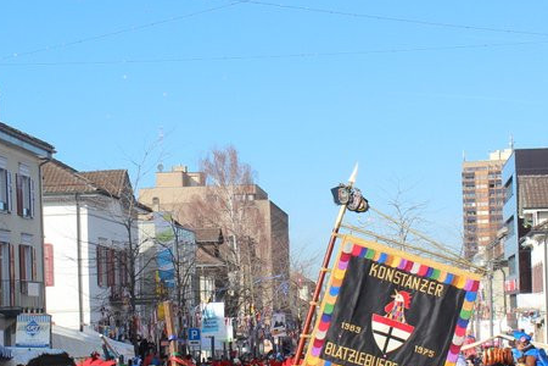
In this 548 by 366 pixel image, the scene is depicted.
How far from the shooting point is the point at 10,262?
48.7 metres

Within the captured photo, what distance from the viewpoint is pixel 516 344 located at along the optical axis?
20.8 meters

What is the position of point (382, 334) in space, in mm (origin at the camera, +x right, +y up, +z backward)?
(565, -787, -7056)

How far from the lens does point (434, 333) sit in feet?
23.3

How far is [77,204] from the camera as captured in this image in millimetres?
59384

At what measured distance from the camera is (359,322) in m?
7.05

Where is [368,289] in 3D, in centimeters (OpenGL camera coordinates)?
(49, -55, -705)

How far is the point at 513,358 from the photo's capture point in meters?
19.3

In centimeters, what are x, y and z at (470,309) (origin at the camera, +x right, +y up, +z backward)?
(103, -66, -712)

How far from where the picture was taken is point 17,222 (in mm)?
49953

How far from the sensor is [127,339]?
53.4 meters

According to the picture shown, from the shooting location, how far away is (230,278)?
61.9 m

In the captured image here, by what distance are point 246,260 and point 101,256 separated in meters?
7.03

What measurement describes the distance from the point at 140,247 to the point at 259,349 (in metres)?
9.89
